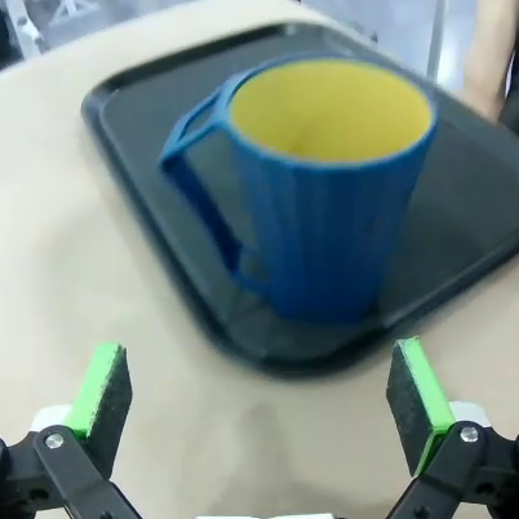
Query: Not the length, the width: how wide is the mug? [millimetres] No need to be exact.
Result: 99 millimetres
